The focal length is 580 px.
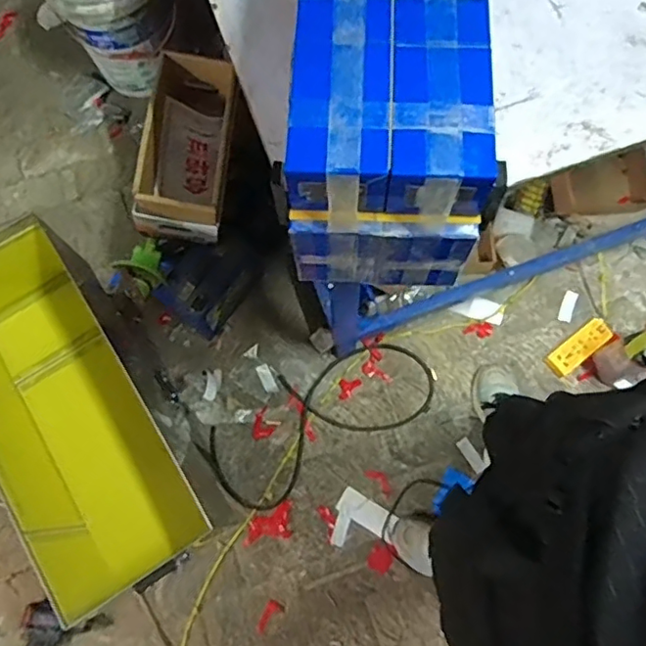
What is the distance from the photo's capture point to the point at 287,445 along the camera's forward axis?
1417 mm

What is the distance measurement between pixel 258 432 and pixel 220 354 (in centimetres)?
21.9

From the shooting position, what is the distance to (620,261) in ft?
4.94

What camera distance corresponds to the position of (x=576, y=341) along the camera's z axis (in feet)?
4.69

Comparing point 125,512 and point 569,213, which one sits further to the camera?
point 569,213

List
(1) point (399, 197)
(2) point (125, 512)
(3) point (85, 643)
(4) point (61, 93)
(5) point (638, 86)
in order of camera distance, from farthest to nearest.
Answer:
(4) point (61, 93)
(3) point (85, 643)
(2) point (125, 512)
(5) point (638, 86)
(1) point (399, 197)

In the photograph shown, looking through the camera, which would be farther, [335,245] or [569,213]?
[569,213]

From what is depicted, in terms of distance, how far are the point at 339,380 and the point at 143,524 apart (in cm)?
55.5

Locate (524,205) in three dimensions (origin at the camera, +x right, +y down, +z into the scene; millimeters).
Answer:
(530, -311, 1526)

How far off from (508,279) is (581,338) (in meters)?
0.23

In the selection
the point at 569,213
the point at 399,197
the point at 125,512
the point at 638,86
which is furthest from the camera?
the point at 569,213

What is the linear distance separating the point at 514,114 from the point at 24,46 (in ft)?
5.54

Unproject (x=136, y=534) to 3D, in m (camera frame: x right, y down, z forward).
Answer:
(-0.370, 0.420, 1.149)

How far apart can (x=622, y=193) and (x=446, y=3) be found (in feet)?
3.84

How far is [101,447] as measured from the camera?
3.833 ft

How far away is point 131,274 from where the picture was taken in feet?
4.34

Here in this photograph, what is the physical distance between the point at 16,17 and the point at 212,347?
4.162 ft

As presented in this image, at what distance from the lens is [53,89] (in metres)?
1.73

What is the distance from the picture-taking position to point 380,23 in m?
0.59

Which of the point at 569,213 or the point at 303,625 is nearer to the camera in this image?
the point at 303,625

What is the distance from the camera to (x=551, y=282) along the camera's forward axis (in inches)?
58.99

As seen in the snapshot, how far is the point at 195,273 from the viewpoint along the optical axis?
139.4 centimetres

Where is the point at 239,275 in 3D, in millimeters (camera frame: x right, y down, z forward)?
(-210, -119, 1454)
